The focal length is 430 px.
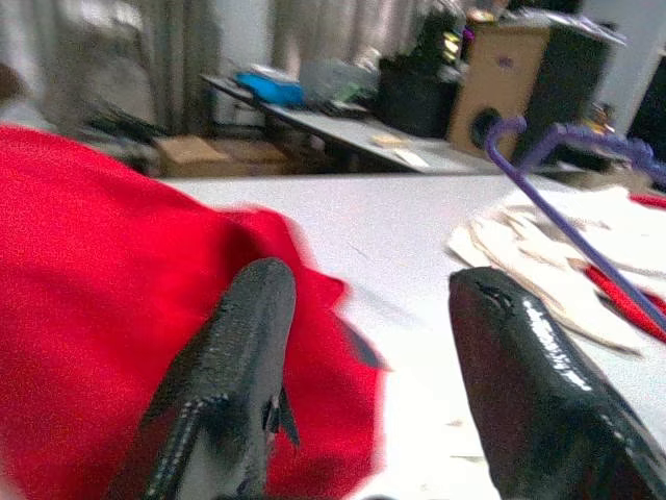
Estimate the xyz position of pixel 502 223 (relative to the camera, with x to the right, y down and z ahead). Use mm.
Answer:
(208, -39, 532)

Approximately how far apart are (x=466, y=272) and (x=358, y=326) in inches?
9.61

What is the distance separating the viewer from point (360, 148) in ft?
3.30

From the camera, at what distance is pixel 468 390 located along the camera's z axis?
88mm

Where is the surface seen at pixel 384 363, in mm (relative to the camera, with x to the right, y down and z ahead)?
(33, 74, 290)

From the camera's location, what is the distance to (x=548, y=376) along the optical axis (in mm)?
62

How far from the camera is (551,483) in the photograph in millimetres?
63

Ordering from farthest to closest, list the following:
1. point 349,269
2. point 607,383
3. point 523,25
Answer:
point 523,25, point 349,269, point 607,383

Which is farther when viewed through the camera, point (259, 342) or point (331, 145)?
point (331, 145)

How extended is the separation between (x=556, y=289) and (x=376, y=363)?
275 mm

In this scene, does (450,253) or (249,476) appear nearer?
(249,476)

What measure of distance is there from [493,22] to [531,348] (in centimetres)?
120.2

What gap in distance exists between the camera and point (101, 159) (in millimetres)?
218

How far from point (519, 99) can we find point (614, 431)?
3.651 ft

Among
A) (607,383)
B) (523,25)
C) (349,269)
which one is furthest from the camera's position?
(523,25)

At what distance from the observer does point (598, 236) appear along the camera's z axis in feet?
1.63

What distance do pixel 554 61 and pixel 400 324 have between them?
0.93 meters

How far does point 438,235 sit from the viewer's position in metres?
0.55

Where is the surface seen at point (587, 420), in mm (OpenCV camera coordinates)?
(34, 22, 57)

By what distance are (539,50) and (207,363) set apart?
1124mm

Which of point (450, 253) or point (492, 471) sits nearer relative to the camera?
point (492, 471)

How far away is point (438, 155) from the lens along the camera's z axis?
3.456 ft

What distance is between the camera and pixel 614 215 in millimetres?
504
